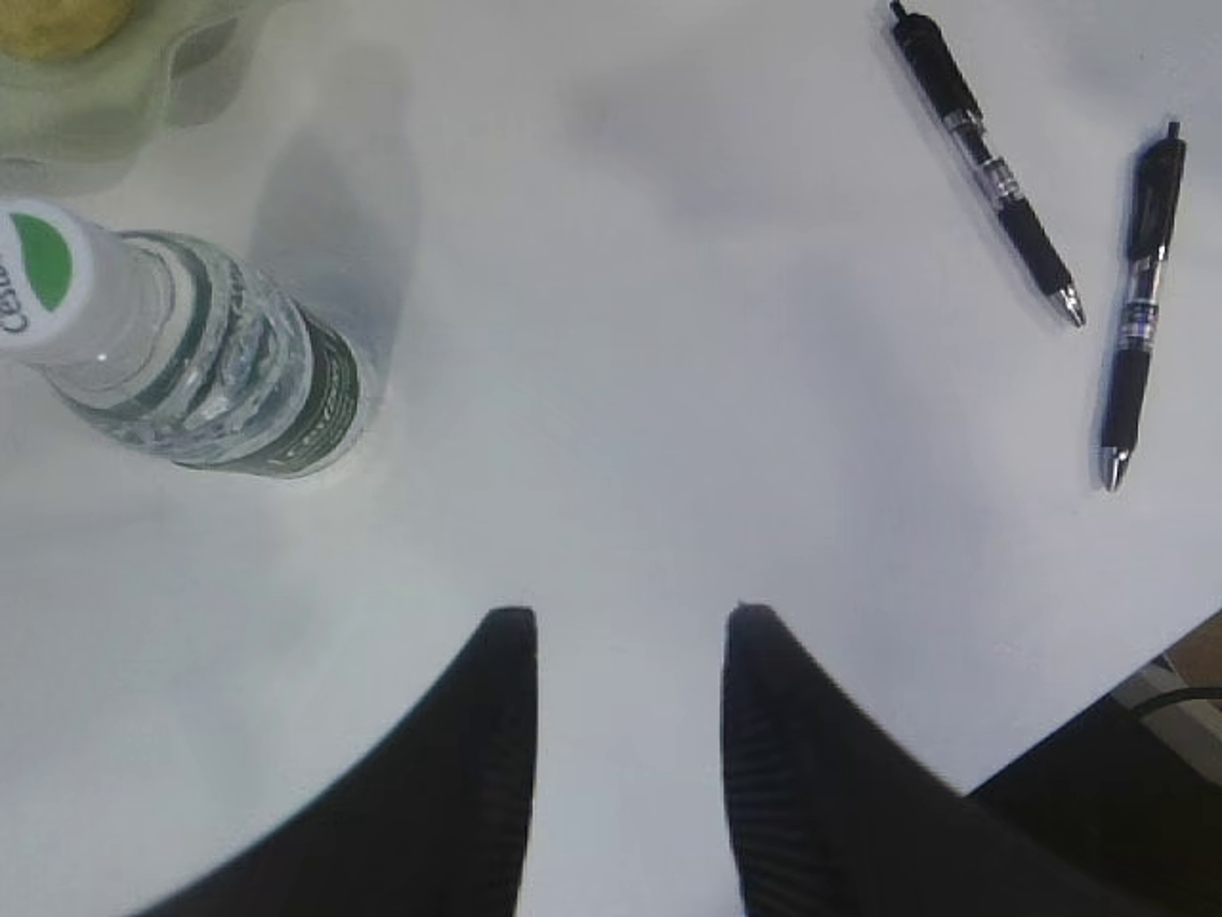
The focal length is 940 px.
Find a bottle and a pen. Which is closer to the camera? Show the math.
Bottle: pixel (167, 342), depth ≈ 22.7 cm
Pen: pixel (1159, 167), depth ≈ 37.0 cm
Comparison: 22.7 < 37.0
Answer: bottle
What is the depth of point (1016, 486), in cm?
36.5
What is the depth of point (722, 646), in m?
0.358
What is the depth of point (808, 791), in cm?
7.8
